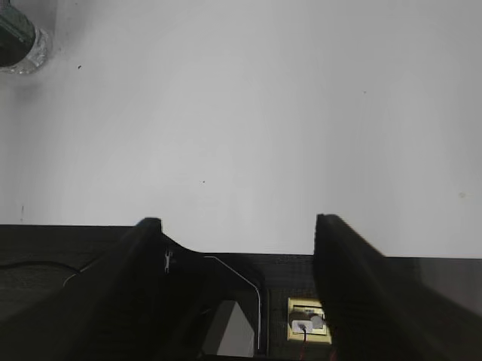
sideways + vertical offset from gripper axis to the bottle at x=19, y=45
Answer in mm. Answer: left by 203 mm; up by 31 mm
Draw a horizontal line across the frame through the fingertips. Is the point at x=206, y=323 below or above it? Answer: below
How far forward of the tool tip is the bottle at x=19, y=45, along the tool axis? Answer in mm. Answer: 275 mm
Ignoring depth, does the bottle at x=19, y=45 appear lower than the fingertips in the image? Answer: no
